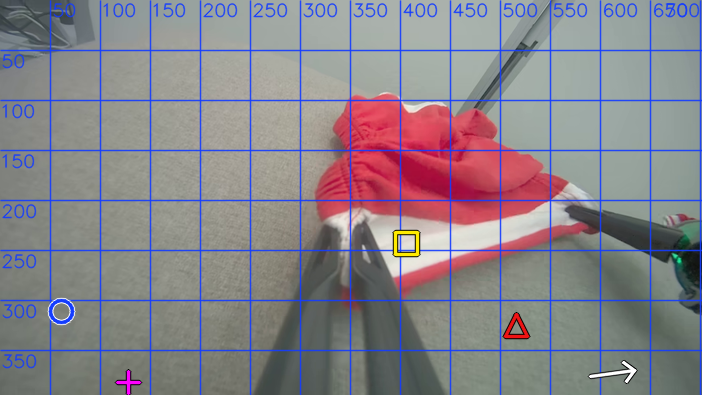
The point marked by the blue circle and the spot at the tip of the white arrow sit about 32.4 cm from each other.
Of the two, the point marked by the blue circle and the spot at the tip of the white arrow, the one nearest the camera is the point marked by the blue circle.
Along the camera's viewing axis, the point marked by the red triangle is 16.1 cm out.
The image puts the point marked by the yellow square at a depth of 14.5 cm.
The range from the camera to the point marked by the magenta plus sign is 8.9 cm.
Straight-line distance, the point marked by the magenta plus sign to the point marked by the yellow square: 12.9 cm.
